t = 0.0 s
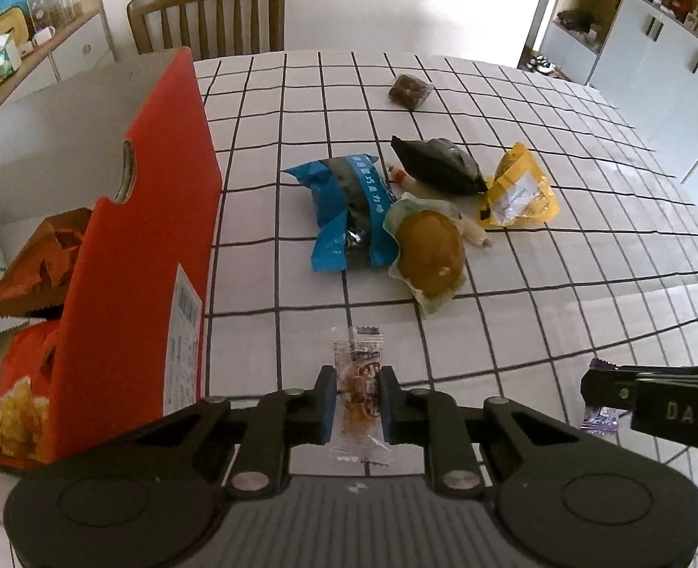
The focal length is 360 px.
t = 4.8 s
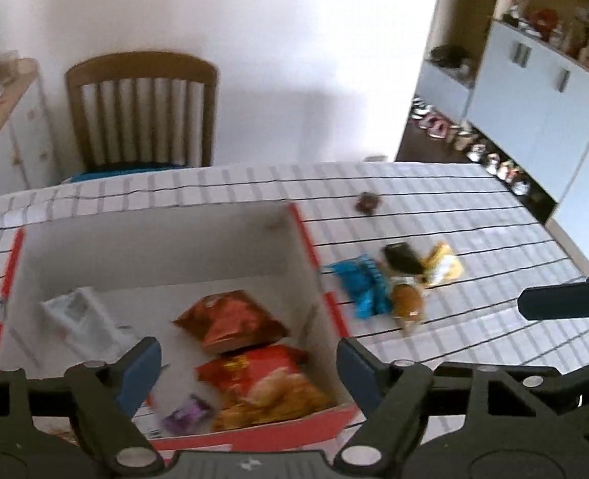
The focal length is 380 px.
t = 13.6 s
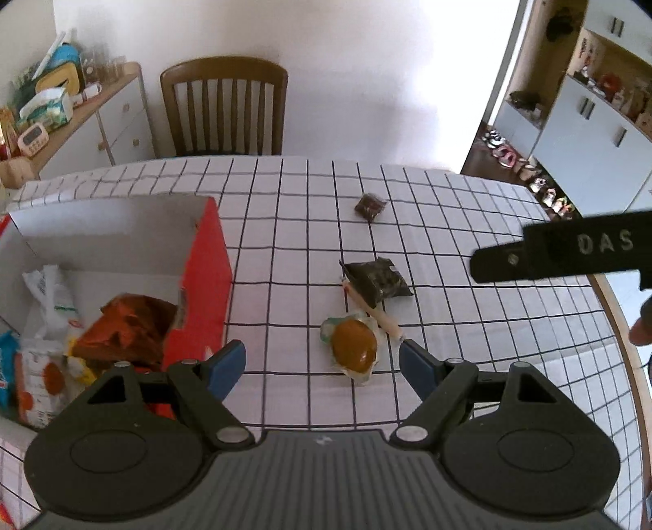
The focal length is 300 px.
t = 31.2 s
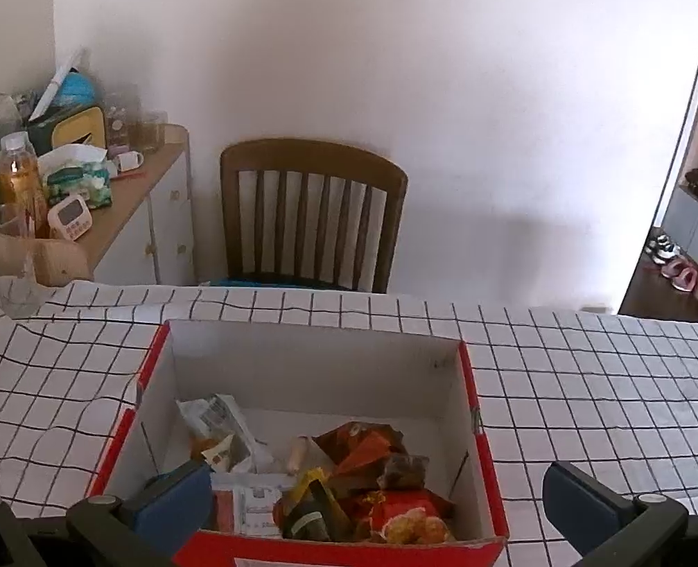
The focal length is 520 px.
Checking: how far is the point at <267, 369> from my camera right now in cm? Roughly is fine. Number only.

47

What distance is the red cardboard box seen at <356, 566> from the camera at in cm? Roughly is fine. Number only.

29

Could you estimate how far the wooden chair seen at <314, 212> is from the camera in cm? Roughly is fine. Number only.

122

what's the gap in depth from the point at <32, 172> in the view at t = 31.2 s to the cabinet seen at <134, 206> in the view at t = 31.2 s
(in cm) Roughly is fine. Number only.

20

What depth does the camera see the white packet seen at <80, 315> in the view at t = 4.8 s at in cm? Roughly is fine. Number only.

32

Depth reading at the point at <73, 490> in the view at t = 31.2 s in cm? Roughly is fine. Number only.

38

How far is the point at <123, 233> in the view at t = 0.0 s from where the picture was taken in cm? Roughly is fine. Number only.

10

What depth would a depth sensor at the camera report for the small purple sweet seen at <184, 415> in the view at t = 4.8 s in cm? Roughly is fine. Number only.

29

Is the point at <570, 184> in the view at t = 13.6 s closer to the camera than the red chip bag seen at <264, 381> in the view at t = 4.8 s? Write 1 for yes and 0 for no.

0

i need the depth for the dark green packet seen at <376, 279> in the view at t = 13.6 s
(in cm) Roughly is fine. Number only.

26

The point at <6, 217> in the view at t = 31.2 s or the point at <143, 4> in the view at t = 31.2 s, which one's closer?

point at <6, 217> in the view at t = 31.2 s

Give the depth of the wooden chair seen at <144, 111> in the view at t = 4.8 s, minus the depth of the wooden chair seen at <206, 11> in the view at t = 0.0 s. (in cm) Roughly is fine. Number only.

33

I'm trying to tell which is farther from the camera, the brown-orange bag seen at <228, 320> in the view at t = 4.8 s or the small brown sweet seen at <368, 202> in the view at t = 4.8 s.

small brown sweet

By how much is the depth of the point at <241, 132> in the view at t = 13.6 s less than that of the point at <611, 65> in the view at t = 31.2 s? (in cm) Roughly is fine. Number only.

15

